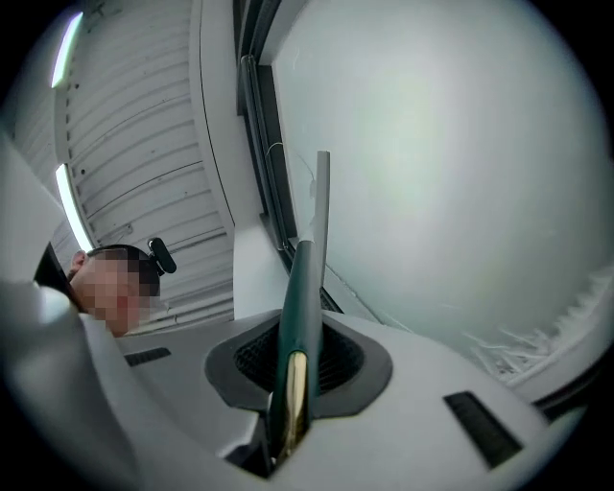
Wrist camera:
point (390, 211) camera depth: 193 mm
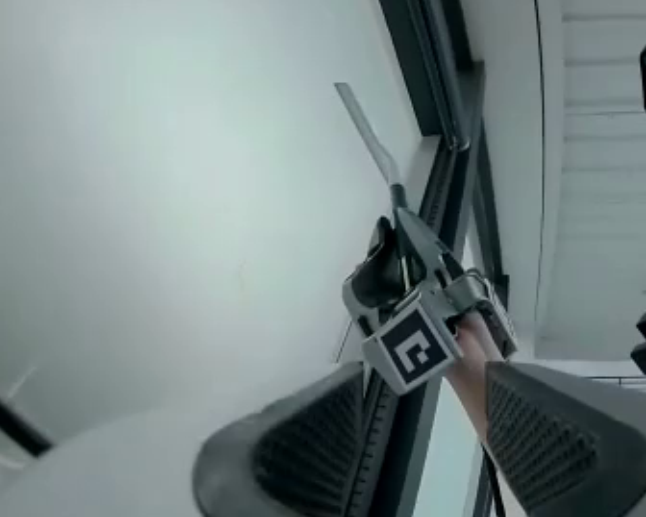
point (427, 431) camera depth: 343 mm
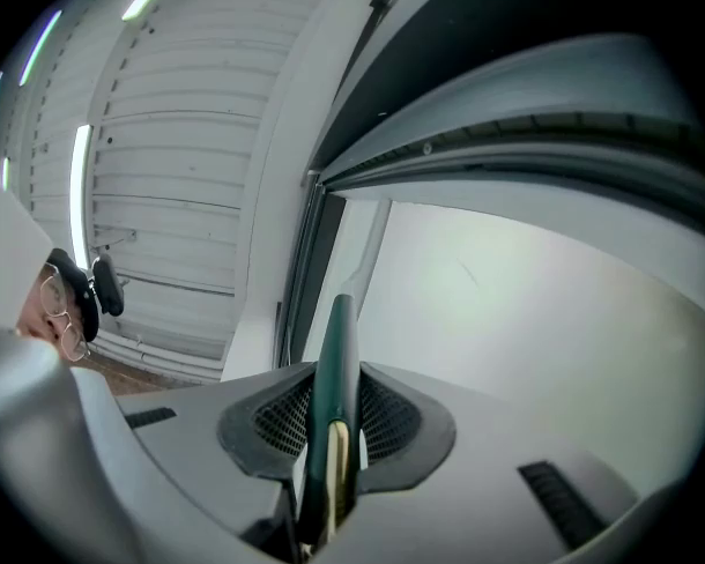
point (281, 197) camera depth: 1007 mm
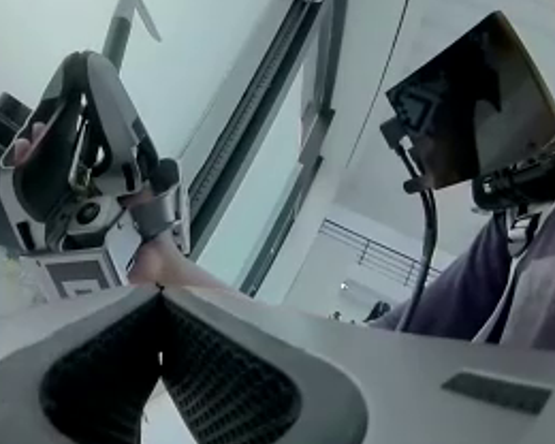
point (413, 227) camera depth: 4494 mm
